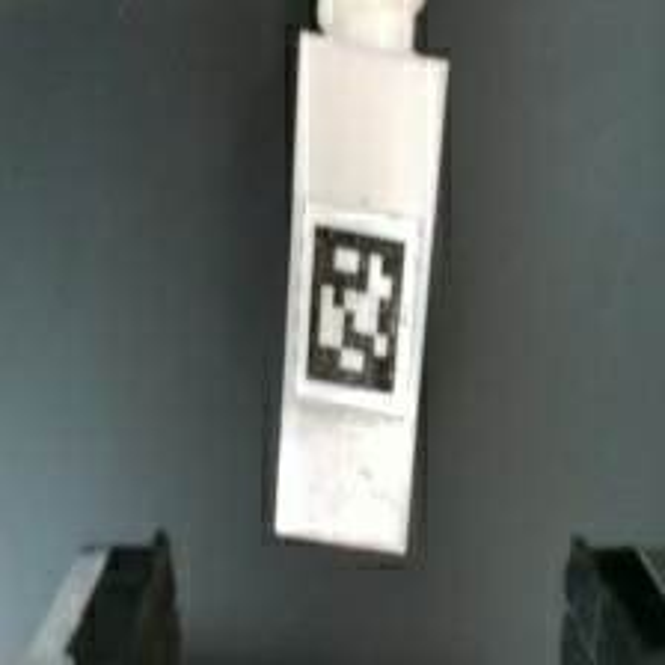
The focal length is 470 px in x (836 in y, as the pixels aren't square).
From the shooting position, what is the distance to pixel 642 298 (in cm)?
13.5

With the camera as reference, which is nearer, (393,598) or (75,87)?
(75,87)

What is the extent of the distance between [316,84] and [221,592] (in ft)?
0.299

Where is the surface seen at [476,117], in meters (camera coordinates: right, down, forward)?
(0.037, -0.032, 0.127)

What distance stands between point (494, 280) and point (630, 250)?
0.039 meters

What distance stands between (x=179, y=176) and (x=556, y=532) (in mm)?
125

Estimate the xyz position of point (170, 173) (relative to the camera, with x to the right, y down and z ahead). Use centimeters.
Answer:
(-4.5, -2.3, 12.6)

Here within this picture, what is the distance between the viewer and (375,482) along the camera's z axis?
10.7 centimetres

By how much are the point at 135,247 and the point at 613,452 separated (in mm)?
142

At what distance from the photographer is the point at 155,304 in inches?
5.11

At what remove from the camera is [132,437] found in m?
0.134

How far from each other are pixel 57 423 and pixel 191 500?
0.128 ft

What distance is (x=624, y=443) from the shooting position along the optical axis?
14.0 cm

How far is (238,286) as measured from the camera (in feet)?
0.427

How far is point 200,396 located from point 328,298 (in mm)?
51

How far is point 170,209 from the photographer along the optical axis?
0.127 metres

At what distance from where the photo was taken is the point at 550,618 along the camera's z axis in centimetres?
14.7

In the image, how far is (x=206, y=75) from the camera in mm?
123

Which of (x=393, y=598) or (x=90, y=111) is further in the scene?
(x=393, y=598)

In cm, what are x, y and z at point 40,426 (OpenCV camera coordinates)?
(-8.4, 1.6, 13.3)
